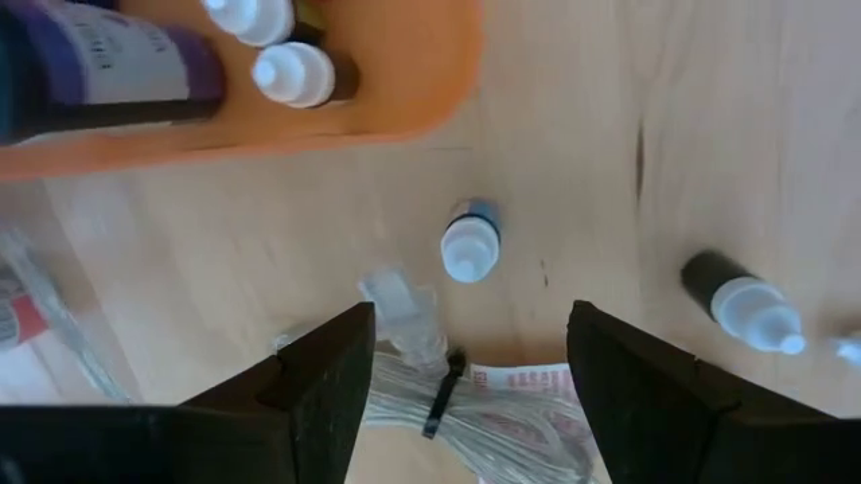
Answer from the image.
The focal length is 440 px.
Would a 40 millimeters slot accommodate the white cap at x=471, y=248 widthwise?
yep
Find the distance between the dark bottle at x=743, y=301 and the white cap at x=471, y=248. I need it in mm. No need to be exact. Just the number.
84
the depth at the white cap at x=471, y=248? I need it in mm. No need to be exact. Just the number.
122
